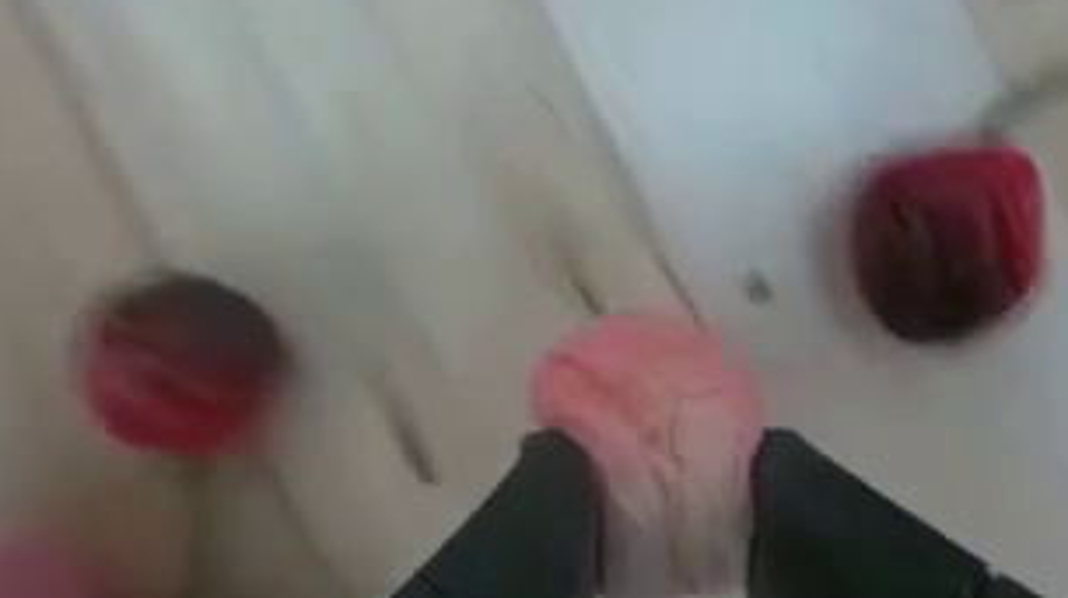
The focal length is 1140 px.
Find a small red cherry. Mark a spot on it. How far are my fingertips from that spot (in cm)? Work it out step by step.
Where the fingertips would meet: at (668, 474), depth ~ 10.9 cm
Small red cherry: at (183, 354), depth ~ 11.9 cm
Forward = object depth - fingertip depth = 11.9 - 10.9 = 1.0 cm
Right of the fingertips ~ -5.0 cm
Down from the fingertips ~ -1.1 cm
Total distance = sqrt(forward**2 + right**2 + down**2) = sqrt(1.0**2 + (-5.0)**2 + (-1.1)**2) = 5.2 cm
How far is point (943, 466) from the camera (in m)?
0.136
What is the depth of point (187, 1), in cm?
13.4
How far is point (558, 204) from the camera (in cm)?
13.5
